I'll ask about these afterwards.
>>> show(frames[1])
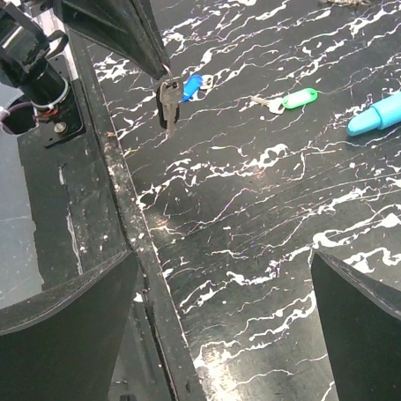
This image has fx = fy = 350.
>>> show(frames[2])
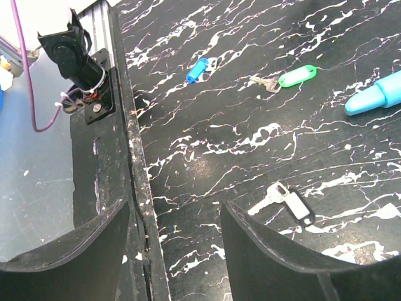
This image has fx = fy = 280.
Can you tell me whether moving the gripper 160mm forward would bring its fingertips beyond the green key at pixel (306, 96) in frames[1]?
no
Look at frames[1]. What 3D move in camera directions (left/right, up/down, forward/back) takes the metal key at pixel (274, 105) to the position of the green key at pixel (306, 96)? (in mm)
42mm right, 10mm up, 8mm back
